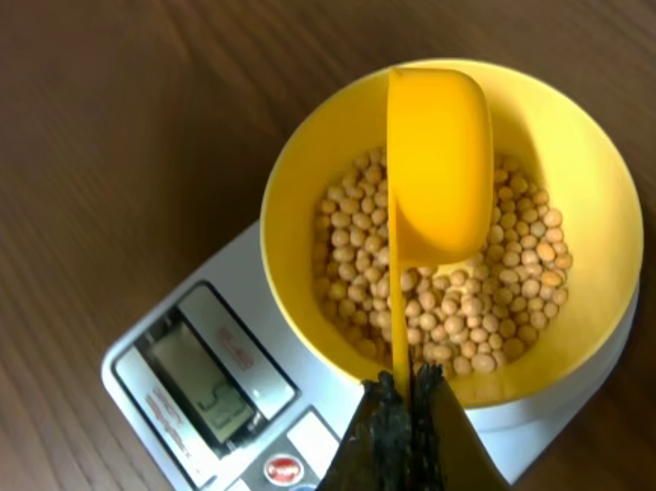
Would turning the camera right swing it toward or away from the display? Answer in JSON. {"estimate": "away from"}
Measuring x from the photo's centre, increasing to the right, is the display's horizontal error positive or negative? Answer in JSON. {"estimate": "negative"}
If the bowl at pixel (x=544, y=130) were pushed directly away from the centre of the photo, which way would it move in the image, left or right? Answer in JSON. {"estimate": "right"}
